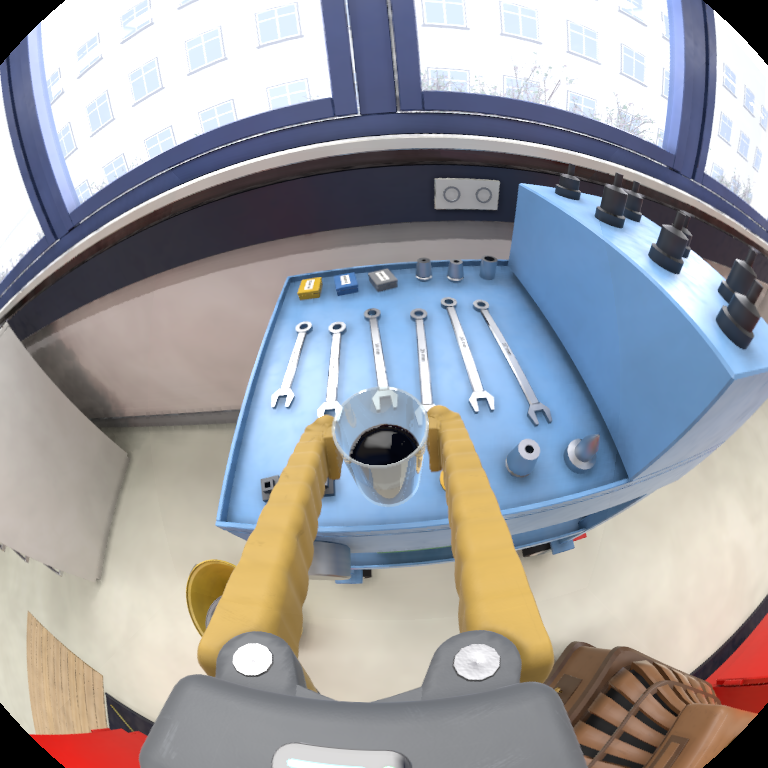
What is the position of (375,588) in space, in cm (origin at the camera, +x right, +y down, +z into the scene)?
(-2.9, 69.7, 86.2)

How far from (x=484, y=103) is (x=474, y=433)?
2.495 feet

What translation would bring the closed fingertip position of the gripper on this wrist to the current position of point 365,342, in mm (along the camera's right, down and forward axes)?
(-27, -104, 216)

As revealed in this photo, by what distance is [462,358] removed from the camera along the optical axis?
1.343ft

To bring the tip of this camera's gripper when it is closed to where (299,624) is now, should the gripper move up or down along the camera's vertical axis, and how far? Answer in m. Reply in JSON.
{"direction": "down", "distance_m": 0.035}

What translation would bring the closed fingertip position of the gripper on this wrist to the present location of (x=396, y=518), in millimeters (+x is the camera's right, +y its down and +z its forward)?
(13, 91, 46)

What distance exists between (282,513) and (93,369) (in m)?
1.693

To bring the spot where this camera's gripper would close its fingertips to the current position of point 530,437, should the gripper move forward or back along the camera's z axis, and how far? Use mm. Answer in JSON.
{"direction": "forward", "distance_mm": 90}

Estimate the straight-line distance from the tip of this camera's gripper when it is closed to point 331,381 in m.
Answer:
0.182

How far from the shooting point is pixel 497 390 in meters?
0.368

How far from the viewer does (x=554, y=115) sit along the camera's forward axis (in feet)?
1.525

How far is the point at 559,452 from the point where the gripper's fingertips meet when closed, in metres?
0.219

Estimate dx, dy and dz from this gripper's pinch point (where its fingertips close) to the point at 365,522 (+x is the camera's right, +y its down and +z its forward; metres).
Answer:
(-0.018, 0.095, 0.046)

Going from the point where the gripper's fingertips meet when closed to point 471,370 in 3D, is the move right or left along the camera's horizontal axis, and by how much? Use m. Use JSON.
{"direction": "right", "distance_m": 0.116}

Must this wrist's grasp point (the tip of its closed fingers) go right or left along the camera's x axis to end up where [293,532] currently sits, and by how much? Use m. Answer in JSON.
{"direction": "left", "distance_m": 0.033}

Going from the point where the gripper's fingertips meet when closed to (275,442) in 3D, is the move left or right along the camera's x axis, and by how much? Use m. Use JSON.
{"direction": "left", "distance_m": 0.131}

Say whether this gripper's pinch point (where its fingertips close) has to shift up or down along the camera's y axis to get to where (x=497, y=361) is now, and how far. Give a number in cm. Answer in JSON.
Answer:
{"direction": "up", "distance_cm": 7.3}

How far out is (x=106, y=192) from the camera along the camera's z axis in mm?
498

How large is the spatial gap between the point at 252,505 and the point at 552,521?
374 mm

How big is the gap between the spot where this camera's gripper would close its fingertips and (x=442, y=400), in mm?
155
